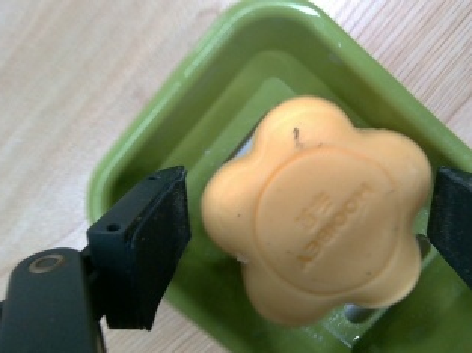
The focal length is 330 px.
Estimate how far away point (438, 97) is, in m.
0.13
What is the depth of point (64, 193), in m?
0.13
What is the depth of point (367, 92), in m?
0.10
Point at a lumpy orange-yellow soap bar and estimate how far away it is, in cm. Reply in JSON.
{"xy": [312, 202], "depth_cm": 7.0}
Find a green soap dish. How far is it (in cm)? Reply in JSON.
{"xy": [275, 53], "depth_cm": 11.1}
